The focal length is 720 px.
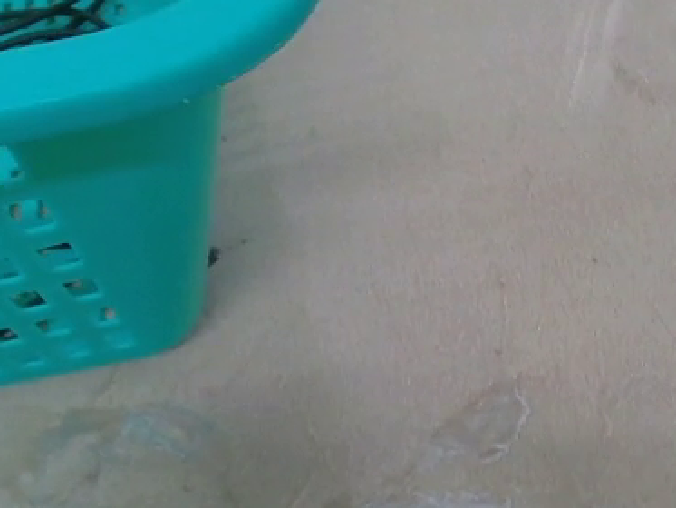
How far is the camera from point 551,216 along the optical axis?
0.689ft

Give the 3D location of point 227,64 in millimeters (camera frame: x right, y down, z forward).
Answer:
(-13, -22, 86)

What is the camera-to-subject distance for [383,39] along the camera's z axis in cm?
27.1

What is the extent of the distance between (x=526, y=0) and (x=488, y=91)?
6.0 cm

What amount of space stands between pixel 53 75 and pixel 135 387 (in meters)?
0.11

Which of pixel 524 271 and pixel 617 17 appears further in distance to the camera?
pixel 617 17

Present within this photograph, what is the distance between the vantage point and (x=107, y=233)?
12.7 cm

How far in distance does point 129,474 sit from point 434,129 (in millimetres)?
143

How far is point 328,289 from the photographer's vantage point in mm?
194

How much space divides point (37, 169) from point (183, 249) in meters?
0.04

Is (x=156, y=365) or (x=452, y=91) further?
(x=452, y=91)

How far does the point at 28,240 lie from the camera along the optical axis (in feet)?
0.40

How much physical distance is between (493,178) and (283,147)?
67mm

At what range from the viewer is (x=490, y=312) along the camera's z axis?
0.19m

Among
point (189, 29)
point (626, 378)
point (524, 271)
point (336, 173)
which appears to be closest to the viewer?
point (189, 29)

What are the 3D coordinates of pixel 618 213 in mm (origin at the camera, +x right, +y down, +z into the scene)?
(80, -11, 210)

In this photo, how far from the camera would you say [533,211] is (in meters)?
0.21

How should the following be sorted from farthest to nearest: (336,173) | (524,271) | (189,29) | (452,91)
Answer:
(452,91)
(336,173)
(524,271)
(189,29)

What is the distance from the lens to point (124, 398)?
0.17 meters

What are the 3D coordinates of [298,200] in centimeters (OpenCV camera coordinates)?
(-1.2, -1.6, 21.7)

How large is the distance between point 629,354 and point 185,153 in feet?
0.40

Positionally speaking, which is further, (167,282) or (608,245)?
(608,245)

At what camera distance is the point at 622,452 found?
0.16m
